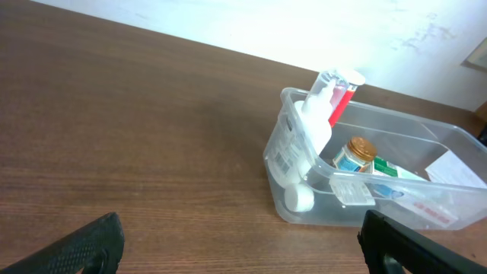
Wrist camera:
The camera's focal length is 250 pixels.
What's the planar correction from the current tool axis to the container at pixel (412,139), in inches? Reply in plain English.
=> In the gripper frame, pointing the fingers straight at the container at pixel (412,139) calls for a shift of 10.3 in right and 3.9 in down.
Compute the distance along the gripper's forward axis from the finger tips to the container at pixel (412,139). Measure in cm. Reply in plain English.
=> The approach depth from the fingertips to the container at pixel (412,139) is about 27.3 cm.
